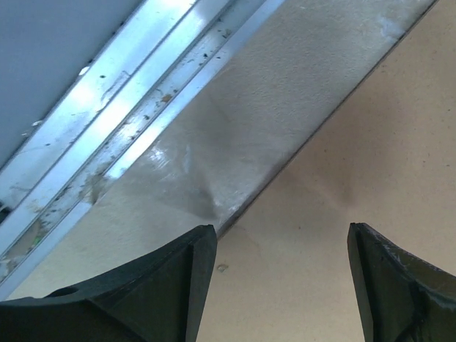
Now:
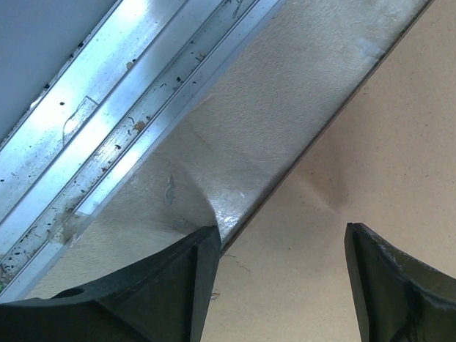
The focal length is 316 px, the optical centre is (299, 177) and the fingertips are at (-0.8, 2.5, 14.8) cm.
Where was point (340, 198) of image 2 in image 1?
[354, 180]
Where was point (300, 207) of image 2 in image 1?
[312, 185]
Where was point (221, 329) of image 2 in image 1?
[226, 304]
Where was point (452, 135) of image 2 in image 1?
out of view
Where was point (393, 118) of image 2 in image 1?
[412, 99]
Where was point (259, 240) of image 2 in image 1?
[270, 216]
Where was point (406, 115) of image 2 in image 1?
[426, 97]
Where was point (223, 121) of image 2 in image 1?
[241, 93]
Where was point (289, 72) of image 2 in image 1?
[307, 48]
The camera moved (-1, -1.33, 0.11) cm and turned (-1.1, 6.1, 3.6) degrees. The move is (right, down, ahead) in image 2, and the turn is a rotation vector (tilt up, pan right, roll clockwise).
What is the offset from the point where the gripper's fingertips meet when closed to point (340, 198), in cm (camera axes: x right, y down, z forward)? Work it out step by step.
Same point in image 1: (354, 180)
Lens distortion: small
Without the rotation = (354, 180) rotated by (1.1, -6.1, -3.6) degrees = (320, 172)
Disparity in y = 172 - 198 = -26 px
Pixels from centre = 172 - 177 = -5 px
Depth = (focal length * move down - pixels from centre * move ahead) / disparity = (316 * (-1.33) - (-5) * 0.11) / (-26) = (-420.28 - (-0.55)) / (-26) = -419.73 / (-26) = 16.1 cm
Right of the camera = (x - centre x) * depth / focal length = (340 - 299) * 16.1 / 316 = 2.1 cm
Down from the camera = (y - centre y) * depth / focal length = (198 - 177) * 16.1 / 316 = 1.1 cm
Offset = (right, down, depth) - fingertips = (2.1, 1.1, 16.1) - (-0.8, 2.5, 14.8) = (2.9, -1.4, 1.3) cm
Between the fingers? no
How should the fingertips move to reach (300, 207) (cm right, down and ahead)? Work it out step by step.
Same point in image 1: (312, 185)
Lens distortion: small
Without the rotation = (312, 185) rotated by (1.1, -6.1, -3.6) degrees = (279, 179)
Disparity in y = 179 - 207 = -28 px
Pixels from centre = 179 - 177 = 2 px
Depth = (focal length * move down - pixels from centre * move ahead) / disparity = (316 * (-1.33) - 2 * 0.11) / (-28) = (-420.28 - 0.22) / (-28) = -420.5 / (-28) = 15.0 cm
Right of the camera = (x - centre x) * depth / focal length = (300 - 299) * 15.0 / 316 = 0.0 cm
Down from the camera = (y - centre y) * depth / focal length = (207 - 177) * 15.0 / 316 = 1.4 cm
Offset = (right, down, depth) - fingertips = (0.0, 1.4, 15.0) - (-0.8, 2.5, 14.8) = (0.8, -1.1, 0.2) cm
Between the fingers? maybe
